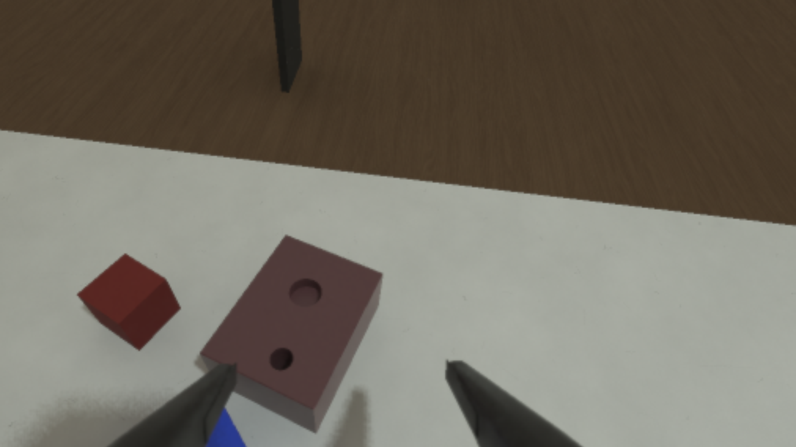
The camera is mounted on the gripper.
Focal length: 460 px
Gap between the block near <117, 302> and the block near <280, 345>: 4.0 centimetres
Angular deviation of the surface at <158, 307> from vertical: 0 degrees
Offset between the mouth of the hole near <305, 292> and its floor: 0.7 centimetres
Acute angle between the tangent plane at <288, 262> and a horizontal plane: 0 degrees
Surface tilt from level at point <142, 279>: 0 degrees
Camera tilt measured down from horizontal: 49 degrees
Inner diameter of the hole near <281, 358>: 1.0 centimetres
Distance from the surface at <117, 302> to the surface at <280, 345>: 8.2 centimetres
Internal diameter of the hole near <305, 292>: 1.6 centimetres
